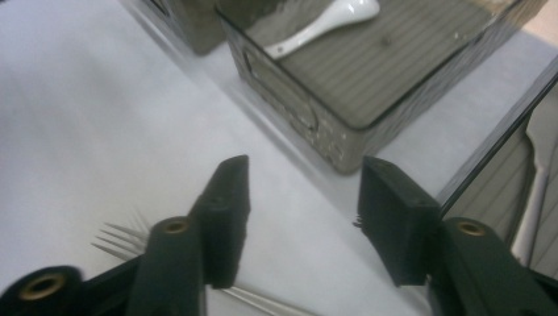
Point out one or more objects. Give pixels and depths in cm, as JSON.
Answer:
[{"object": "pale utensil", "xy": [534, 191], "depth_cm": 20.5}, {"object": "fork tines", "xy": [121, 240], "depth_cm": 22.9}]

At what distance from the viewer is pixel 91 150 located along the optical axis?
0.267 meters

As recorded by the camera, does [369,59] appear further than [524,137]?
Yes

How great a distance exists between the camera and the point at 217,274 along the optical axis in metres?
0.069

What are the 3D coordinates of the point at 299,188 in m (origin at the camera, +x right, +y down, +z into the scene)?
(0.017, 0.025, 0.229)

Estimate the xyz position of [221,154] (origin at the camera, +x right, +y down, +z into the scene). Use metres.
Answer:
(-0.050, -0.003, 0.250)

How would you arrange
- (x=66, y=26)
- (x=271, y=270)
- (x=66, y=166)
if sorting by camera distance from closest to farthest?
1. (x=271, y=270)
2. (x=66, y=166)
3. (x=66, y=26)

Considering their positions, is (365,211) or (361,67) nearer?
(365,211)

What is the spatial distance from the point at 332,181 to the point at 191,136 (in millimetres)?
132

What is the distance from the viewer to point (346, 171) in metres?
0.221

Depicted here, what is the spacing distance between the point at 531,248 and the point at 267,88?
0.218 metres

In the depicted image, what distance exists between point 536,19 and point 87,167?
0.440 m

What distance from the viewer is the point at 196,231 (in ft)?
0.216

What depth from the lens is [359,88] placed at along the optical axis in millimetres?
258

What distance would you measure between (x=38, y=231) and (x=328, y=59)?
11.72 inches

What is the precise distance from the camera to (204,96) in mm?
277

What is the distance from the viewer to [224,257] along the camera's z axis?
0.070m

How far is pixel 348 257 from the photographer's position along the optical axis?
20.5cm
